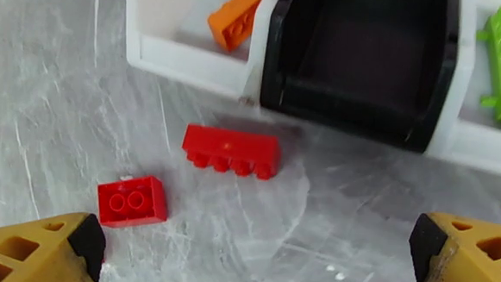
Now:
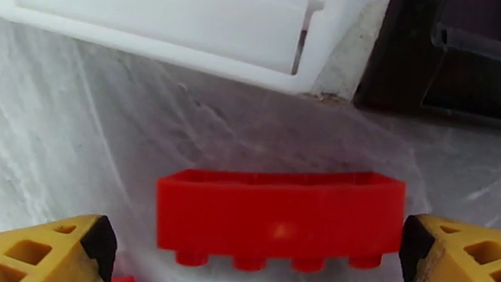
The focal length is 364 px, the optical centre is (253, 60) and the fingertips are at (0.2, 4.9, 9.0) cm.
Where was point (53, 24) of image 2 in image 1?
[156, 68]
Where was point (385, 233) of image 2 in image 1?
[267, 154]
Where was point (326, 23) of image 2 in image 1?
[244, 72]
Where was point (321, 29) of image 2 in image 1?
[242, 75]
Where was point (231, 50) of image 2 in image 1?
[217, 81]
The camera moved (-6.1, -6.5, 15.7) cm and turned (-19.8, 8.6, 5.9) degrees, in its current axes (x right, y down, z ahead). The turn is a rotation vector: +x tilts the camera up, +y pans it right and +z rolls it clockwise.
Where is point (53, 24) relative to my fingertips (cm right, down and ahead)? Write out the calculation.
Match in image 1: (156, 68)
Lens distortion: too large to triangulate
Estimated depth ≈ 9.6 cm
Right of the camera ≈ -6.0 cm
Down from the camera ≈ -1.1 cm
Offset = (right, down, depth) - fingertips = (-6.0, -1.1, 9.6) - (0.2, 4.9, 9.0) = (-6.2, -6.0, 0.6) cm
If I closed now, would that point be between the fingertips? no
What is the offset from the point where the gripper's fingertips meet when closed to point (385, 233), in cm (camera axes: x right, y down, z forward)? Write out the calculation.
Match in image 1: (267, 154)
Lens distortion: too large to triangulate
Estimated depth ≈ 7.9 cm
Right of the camera ≈ 3.3 cm
Down from the camera ≈ 4.4 cm
Offset = (right, down, depth) - fingertips = (3.3, 4.4, 7.9) - (0.2, 4.9, 9.0) = (3.1, -0.5, -1.1) cm
If I closed now, would that point be between the fingertips? maybe
